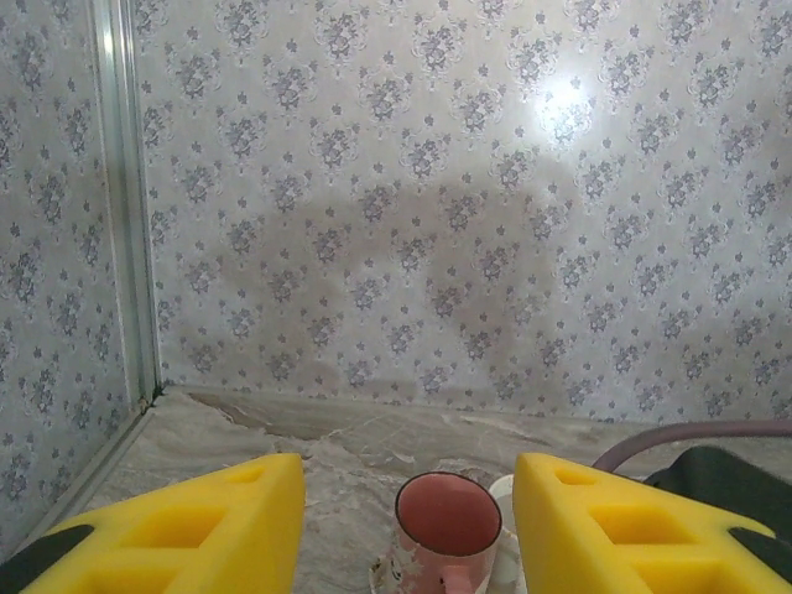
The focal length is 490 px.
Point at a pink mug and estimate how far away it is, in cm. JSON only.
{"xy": [458, 510], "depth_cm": 41.9}
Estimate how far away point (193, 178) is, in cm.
62.7
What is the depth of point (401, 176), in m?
0.63
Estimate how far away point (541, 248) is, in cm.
67.2
